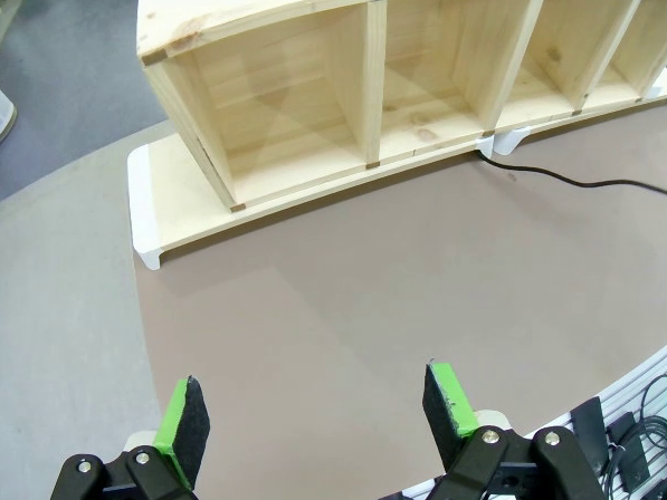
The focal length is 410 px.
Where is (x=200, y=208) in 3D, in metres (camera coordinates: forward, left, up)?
(0.544, 0.186, 0.059)

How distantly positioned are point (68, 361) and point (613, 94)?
6.214 feet

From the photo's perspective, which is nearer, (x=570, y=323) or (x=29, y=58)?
(x=570, y=323)

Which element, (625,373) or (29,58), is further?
(29,58)

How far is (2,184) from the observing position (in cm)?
175.3

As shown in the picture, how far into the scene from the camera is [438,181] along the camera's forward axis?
23.60 inches

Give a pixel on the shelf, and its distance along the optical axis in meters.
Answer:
(258, 21), 0.288 meters

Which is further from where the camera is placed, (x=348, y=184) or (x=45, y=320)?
(x=45, y=320)

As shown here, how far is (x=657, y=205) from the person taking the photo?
56.3 centimetres

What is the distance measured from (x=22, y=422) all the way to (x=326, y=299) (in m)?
1.622

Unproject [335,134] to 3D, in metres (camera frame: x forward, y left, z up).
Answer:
(0.562, -0.003, 0.165)

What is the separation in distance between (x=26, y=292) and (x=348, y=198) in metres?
1.687

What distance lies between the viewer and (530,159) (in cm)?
60.8

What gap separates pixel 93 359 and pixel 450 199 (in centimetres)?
142.4

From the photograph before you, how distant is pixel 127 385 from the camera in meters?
1.291

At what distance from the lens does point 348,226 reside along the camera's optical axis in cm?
58.0

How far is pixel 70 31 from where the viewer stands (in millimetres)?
2242

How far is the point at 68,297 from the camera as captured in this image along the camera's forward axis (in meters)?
1.443

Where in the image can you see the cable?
(581, 184)
